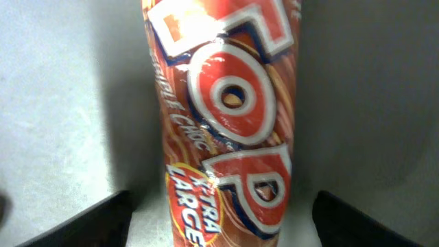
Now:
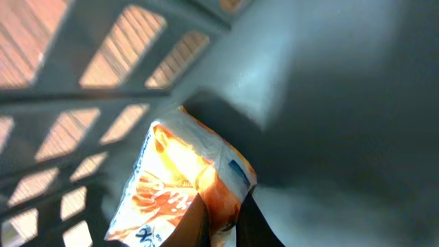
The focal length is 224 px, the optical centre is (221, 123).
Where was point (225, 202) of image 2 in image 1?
moved
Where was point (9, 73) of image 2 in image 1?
out of view
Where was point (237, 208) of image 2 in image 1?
on the gripper
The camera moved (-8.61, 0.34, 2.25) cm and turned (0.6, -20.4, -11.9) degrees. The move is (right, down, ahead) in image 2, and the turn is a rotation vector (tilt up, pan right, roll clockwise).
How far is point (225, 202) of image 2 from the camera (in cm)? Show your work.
Same point in image 1: it moved, so can't triangulate
Depth by eye ≈ 7.4 cm
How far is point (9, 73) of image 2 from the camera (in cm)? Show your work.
Same point in image 1: out of view, so can't triangulate
Depth by eye ≈ 18.5 cm
